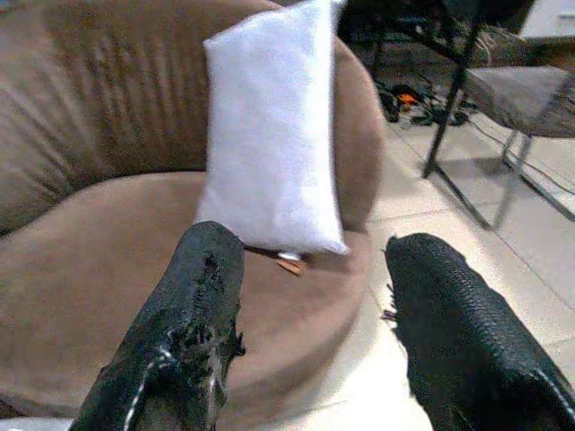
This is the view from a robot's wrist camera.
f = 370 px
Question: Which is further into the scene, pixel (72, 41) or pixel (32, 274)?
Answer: pixel (72, 41)

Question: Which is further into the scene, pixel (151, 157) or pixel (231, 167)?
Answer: pixel (151, 157)

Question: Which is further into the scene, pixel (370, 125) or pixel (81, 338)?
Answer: pixel (370, 125)

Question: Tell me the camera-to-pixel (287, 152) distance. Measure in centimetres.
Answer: 56.6

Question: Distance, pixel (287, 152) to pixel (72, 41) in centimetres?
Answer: 50.5

